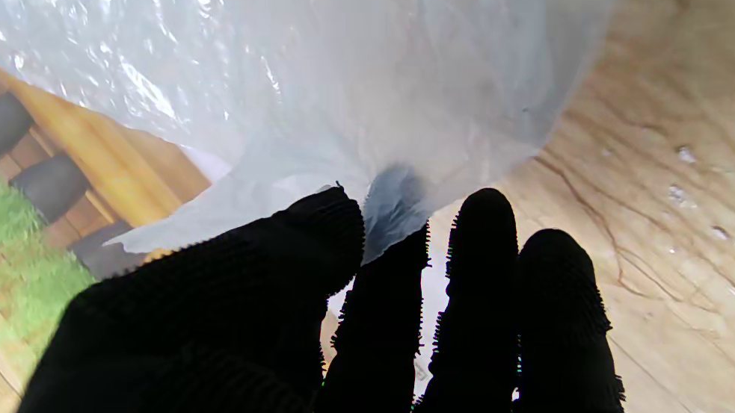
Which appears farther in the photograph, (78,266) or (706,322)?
(78,266)

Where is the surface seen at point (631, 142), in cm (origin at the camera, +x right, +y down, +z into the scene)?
(7.1, -1.7, 11.3)

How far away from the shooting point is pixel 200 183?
381 millimetres

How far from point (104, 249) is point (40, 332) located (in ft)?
0.268

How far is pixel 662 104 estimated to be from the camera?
0.321 feet

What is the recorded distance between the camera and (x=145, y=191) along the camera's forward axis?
14.64 inches

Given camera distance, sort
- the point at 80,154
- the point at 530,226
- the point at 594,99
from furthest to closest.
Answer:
the point at 80,154
the point at 530,226
the point at 594,99

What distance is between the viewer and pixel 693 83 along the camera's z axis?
8.9cm

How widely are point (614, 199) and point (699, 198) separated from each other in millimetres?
28

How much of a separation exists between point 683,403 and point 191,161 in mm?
397

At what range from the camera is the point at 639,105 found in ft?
0.338

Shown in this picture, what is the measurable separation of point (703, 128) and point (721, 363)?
0.354 feet

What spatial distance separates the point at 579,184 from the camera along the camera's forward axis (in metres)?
0.144

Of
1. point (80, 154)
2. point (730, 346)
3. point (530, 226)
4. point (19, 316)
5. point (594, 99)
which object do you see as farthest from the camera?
point (80, 154)

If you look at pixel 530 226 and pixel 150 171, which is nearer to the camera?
pixel 530 226

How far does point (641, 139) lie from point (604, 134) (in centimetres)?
1.1

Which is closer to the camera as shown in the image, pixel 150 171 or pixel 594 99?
pixel 594 99

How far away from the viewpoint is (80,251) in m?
0.348

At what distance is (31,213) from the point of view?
34.9 centimetres

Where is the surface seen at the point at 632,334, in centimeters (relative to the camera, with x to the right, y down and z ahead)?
(12.2, 5.9, 18.8)

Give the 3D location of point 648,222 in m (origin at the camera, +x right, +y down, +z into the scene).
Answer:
(0.087, 0.005, 0.129)

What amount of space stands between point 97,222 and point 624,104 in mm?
399

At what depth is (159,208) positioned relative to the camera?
1.213 ft
